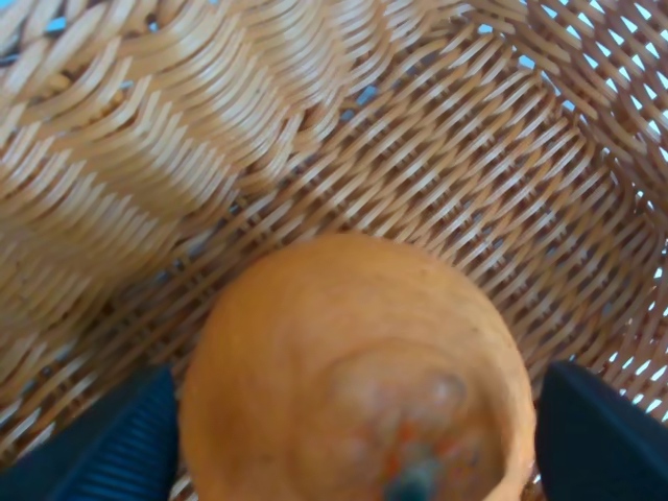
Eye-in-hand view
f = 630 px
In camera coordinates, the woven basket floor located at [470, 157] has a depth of 19.4 cm.
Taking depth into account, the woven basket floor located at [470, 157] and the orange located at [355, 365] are 10.6 cm apart.
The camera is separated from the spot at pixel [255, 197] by 17.7 cm.
